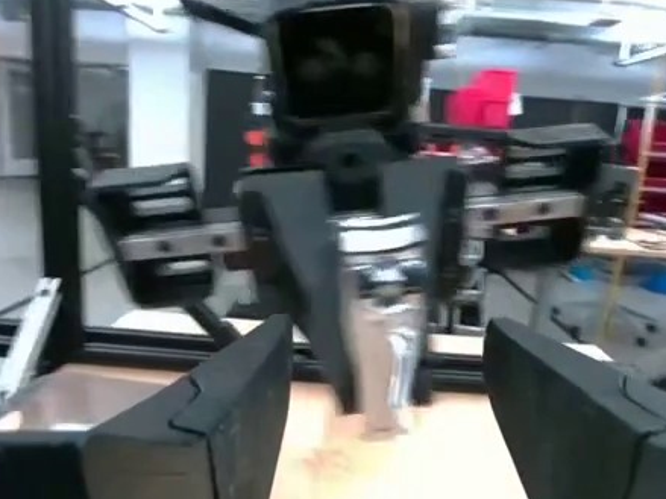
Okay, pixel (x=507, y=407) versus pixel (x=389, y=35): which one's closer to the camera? pixel (x=507, y=407)
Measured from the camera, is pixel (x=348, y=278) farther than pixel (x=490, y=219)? no
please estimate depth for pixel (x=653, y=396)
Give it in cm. 6.7cm
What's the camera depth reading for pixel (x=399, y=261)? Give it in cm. 14.2cm
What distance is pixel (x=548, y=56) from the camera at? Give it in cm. 416.9cm
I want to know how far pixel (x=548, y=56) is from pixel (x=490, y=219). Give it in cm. 466.4cm
